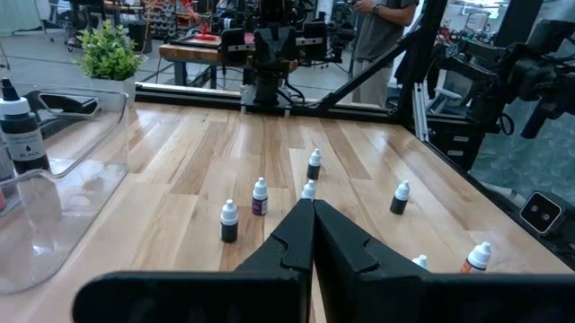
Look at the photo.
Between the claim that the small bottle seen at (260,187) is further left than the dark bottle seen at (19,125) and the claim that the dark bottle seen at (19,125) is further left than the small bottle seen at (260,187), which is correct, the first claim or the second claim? the second claim
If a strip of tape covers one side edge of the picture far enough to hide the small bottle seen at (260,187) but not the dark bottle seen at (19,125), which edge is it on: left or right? right
